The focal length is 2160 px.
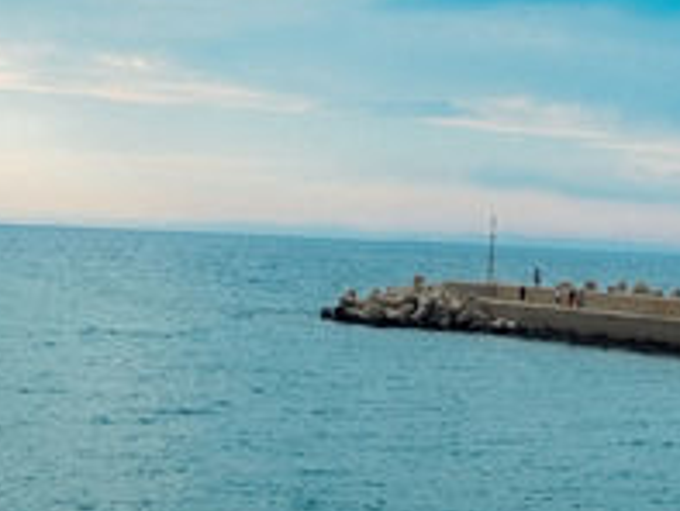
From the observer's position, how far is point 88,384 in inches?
2361

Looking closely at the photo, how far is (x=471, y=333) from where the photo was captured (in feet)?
279

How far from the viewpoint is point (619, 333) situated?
3136 inches

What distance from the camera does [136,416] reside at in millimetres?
50602

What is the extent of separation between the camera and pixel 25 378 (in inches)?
2427

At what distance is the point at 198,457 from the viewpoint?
41.7 m

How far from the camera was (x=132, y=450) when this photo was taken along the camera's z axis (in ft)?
140
